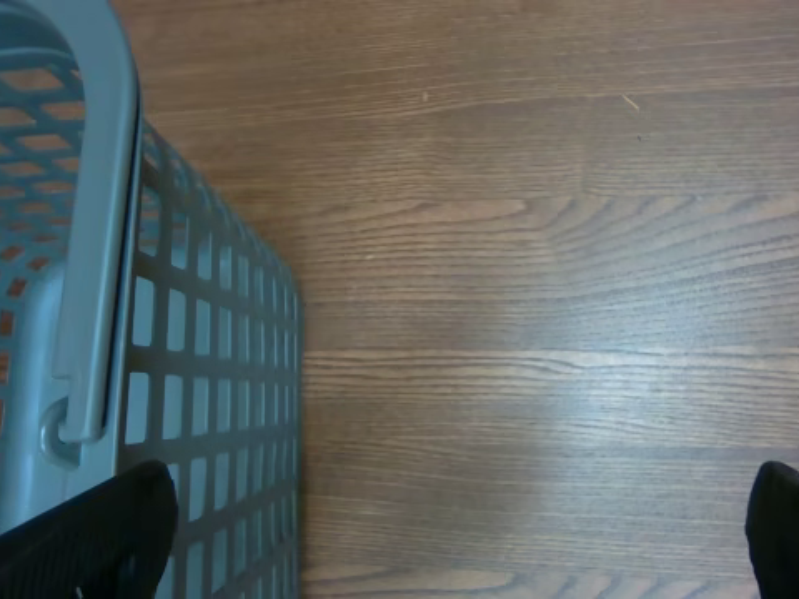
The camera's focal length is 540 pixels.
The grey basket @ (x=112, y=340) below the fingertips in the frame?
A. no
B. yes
A
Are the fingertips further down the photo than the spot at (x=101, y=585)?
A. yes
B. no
B
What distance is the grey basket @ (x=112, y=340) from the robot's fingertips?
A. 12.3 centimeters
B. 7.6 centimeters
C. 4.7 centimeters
A
